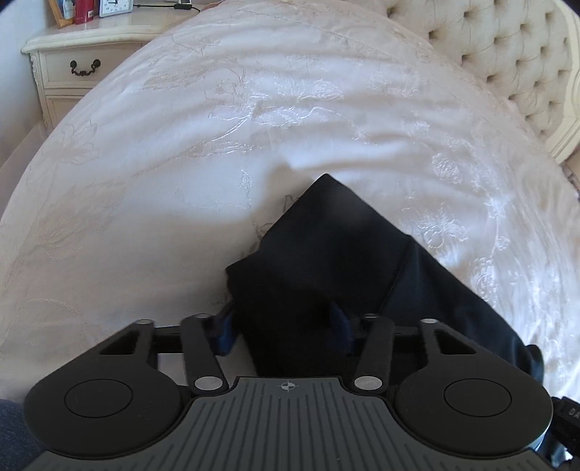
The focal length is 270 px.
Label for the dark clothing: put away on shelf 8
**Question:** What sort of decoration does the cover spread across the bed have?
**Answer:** It has an embroidered pattern in a similar pale shade.

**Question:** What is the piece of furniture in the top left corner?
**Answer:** A cream cabinet with a drawer

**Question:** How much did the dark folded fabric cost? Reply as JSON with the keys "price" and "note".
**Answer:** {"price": null, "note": "The price can't be told from the photo."}

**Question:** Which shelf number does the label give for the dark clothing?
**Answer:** The label says the dark clothing goes on shelf 8.

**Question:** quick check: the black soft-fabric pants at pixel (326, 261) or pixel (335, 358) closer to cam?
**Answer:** Pixel (335, 358).

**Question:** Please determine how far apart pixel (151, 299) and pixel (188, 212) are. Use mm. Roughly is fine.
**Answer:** Around 53 mm.

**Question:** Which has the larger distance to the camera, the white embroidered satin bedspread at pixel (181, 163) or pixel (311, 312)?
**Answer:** The white embroidered satin bedspread at pixel (181, 163).

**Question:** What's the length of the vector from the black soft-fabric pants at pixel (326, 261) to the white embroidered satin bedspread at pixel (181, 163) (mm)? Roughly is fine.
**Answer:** Around 109 mm.

